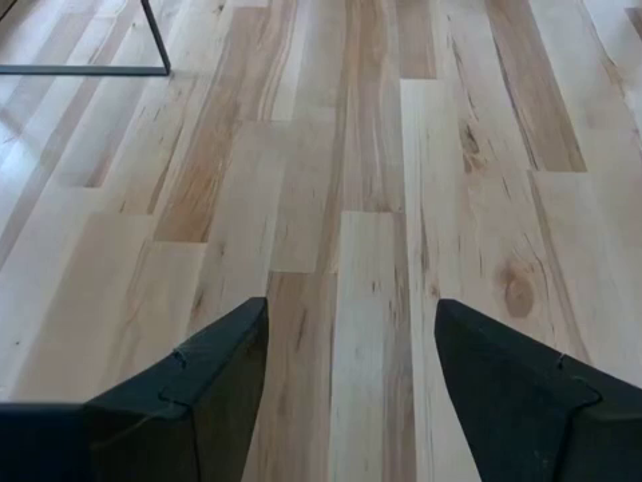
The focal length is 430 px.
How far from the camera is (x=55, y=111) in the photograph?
0.365 m

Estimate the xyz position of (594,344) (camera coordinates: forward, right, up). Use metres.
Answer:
(0.241, 0.154, -0.058)

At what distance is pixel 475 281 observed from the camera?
26.5 cm

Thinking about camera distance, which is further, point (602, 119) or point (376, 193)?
point (602, 119)

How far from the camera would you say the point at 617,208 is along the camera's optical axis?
29.1cm

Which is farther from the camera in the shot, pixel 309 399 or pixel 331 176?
pixel 331 176

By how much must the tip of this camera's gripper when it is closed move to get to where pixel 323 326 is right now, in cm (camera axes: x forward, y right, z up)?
(14.3, -0.9, -3.0)

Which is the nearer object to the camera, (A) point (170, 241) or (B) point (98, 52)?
(A) point (170, 241)

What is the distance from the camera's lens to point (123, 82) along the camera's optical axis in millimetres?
382

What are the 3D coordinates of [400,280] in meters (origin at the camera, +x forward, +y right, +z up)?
(0.268, 0.049, -0.024)

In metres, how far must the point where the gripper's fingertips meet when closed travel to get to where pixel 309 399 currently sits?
0.138

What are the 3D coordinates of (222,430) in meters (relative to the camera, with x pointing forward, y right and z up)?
(0.068, -0.016, -0.030)

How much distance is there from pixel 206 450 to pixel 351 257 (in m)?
0.220

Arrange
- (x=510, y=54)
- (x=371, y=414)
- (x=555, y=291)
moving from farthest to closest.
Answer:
(x=510, y=54)
(x=555, y=291)
(x=371, y=414)

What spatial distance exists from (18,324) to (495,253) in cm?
29.8

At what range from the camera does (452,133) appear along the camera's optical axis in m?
0.335

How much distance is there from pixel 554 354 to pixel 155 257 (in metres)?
0.255

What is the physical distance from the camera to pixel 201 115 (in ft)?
1.164

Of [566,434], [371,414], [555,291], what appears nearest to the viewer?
[566,434]

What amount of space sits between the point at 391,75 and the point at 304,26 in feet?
0.365

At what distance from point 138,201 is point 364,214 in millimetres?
160

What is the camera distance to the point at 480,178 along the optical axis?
12.17 inches

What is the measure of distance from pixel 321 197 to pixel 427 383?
5.56 inches

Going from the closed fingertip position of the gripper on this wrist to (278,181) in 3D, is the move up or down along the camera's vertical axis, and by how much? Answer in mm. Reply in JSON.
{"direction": "up", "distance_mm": 63}

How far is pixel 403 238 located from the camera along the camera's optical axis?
0.930 feet

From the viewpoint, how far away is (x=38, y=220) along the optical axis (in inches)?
11.88

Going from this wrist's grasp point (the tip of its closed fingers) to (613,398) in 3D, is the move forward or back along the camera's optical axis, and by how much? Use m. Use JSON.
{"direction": "back", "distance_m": 0.049}
